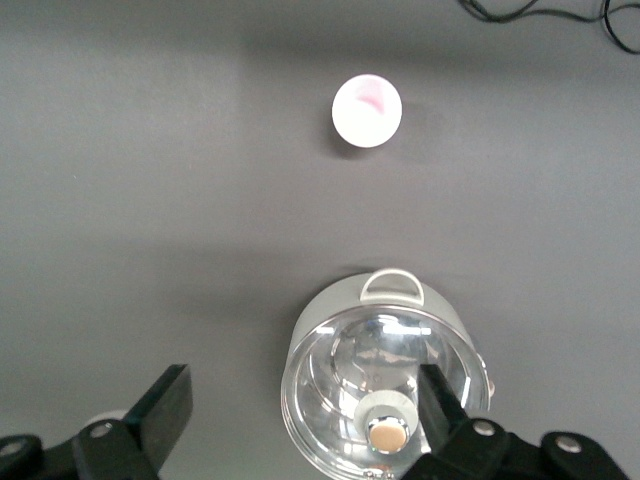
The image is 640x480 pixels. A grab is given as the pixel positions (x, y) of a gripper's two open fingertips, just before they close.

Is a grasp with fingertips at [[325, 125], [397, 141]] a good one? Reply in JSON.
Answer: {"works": true}

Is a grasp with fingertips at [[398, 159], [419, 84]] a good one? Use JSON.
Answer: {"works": false, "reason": "slips"}

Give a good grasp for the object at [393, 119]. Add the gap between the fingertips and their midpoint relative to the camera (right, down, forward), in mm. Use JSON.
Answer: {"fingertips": [[327, 116], [400, 124]], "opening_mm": 90, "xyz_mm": [51, -149, 475]}

